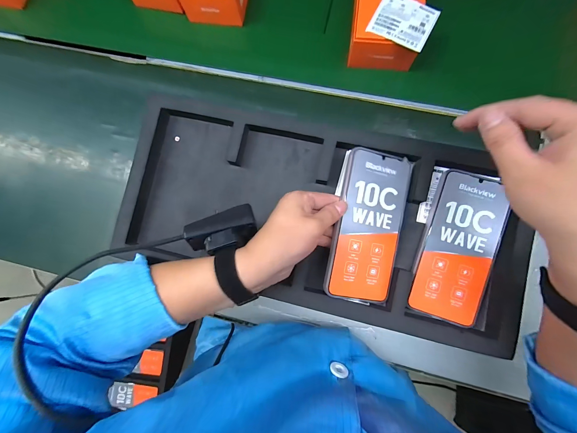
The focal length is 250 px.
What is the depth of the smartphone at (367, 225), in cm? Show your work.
Edges: (379, 152), (350, 300)
Actual span across the line of sight: about 17.7 cm
Span in the image = sqrt((379 - 350)^2 + (300 - 152)^2) = 151 px
Depth = focal length * actual span / span in the image = 250 * 17.7 / 151 = 29.3 cm
